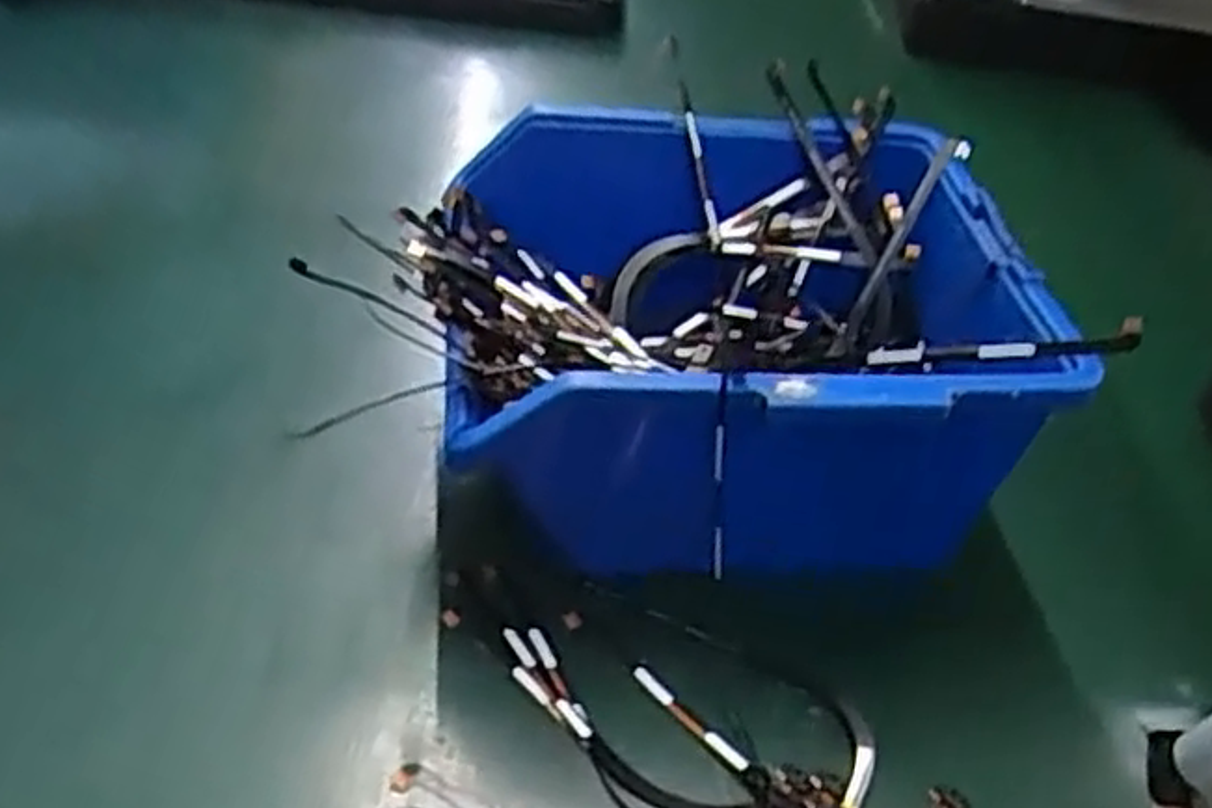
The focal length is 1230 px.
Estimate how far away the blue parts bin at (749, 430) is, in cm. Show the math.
Endpoints: (447, 368), (1104, 368)
Actual span ≈ 14.9 cm
Span in pixels = 1104 - 447 = 657 px
Distance from the camera = focal length · actual span / span in pixels = 1230 · 14.9 / 657 = 27.9 cm
